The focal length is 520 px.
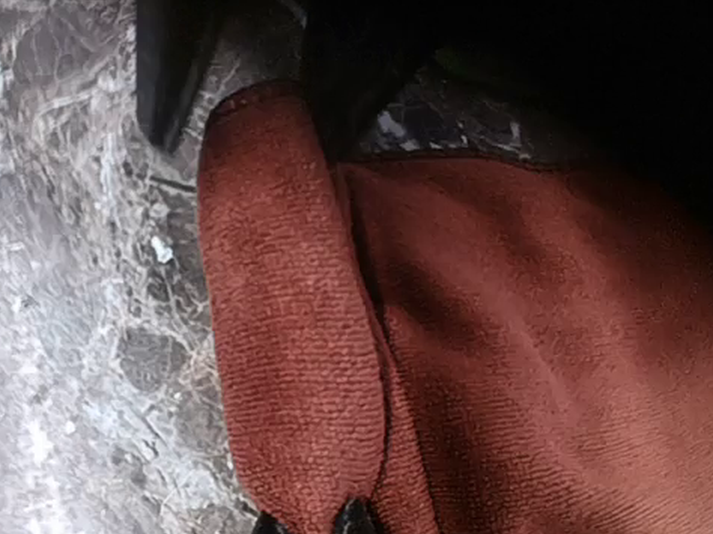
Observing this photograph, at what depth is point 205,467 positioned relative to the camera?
10.9 cm

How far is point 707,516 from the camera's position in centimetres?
11.5

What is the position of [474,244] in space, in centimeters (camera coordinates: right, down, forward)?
(3.3, -0.6, 13.9)

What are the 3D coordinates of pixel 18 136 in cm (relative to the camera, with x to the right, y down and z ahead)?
(-10.3, -4.0, 13.1)

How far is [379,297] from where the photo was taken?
12.2cm

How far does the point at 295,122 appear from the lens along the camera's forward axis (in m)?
0.10

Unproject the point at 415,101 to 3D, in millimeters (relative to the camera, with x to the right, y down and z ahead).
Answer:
(20, -55, 165)

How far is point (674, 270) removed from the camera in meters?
0.15

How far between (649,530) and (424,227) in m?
0.10

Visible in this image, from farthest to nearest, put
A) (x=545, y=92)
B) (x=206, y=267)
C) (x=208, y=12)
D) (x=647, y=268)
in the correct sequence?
(x=545, y=92)
(x=647, y=268)
(x=206, y=267)
(x=208, y=12)

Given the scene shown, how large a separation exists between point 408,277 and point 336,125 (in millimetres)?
42

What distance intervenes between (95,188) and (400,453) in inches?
4.16

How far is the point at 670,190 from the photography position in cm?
16.8

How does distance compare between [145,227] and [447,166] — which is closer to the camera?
[145,227]

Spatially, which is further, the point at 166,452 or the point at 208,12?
the point at 166,452

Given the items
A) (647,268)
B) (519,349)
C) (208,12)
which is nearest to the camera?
(208,12)

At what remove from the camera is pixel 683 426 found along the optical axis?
0.418ft

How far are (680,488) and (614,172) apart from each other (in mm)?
108

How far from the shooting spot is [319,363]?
0.09 metres

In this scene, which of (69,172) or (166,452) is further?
(69,172)

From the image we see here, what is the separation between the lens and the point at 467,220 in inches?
5.66

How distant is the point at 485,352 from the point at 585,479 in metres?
0.04

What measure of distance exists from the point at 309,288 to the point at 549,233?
88mm
